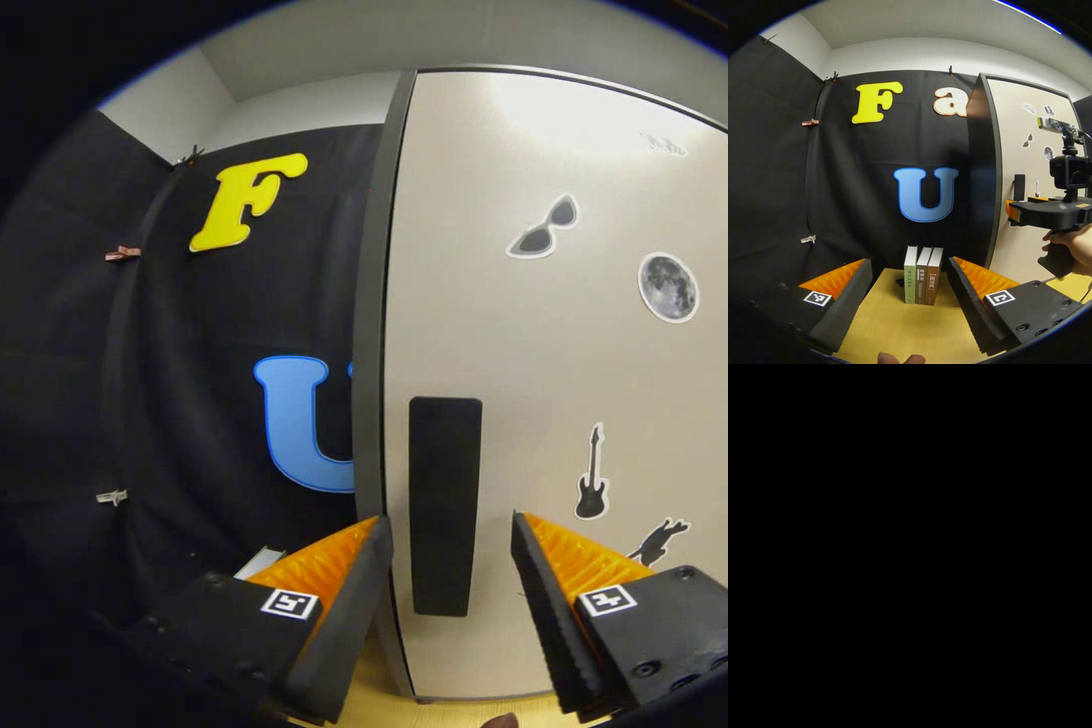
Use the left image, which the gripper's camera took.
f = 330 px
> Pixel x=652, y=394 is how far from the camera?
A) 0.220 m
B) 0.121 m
B) 0.121 m
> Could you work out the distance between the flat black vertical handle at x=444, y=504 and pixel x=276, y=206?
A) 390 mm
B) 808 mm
B) 808 mm
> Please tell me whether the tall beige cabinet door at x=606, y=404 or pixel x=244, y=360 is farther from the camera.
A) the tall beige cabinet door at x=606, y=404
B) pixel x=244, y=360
B) pixel x=244, y=360
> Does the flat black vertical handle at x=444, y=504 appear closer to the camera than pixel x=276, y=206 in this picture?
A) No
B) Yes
B) Yes
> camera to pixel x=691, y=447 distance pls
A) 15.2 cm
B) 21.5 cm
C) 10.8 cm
C) 10.8 cm
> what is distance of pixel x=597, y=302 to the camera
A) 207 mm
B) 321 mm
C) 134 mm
C) 134 mm
